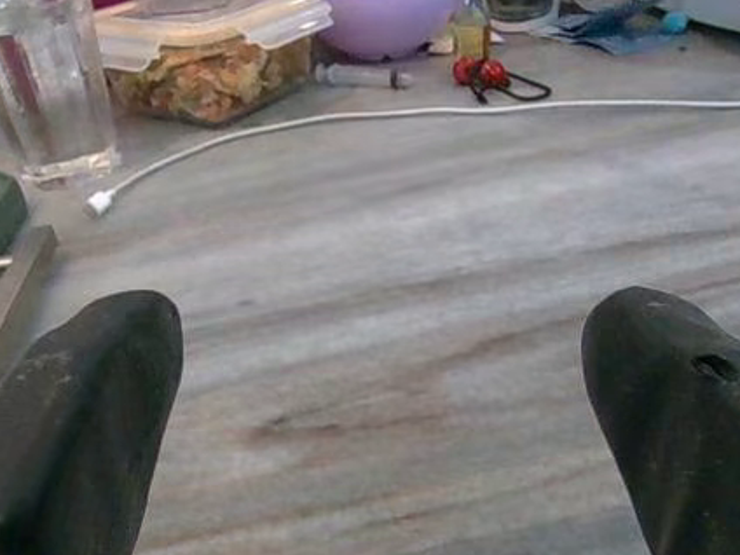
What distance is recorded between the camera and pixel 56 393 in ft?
0.219

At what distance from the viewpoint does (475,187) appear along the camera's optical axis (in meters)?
0.355

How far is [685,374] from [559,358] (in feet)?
0.556

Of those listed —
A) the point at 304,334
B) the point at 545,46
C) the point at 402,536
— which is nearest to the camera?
the point at 402,536

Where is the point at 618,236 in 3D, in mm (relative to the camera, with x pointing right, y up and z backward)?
(104, 17, -306)

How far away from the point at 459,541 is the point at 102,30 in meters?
0.387

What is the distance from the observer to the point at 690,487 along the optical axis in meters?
0.076

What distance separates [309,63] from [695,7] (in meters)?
0.283

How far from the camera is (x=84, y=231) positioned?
1.138 feet

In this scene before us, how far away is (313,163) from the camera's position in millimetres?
396

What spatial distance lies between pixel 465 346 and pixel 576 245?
0.273ft

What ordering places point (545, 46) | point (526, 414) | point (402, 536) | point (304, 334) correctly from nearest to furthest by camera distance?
1. point (402, 536)
2. point (526, 414)
3. point (304, 334)
4. point (545, 46)

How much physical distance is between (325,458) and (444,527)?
1.66 inches

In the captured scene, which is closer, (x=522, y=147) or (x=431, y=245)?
(x=431, y=245)

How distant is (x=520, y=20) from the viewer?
60.0cm

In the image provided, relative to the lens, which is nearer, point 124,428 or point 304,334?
point 124,428

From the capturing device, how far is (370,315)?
10.63 inches

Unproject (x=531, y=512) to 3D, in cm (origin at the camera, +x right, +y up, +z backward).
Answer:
(4.3, -6.2, -19.0)

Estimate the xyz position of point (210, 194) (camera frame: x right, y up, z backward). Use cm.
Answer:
(-8.5, 4.4, -37.2)

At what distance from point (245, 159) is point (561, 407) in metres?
0.252

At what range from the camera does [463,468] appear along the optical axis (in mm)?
204

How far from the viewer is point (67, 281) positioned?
0.308 metres
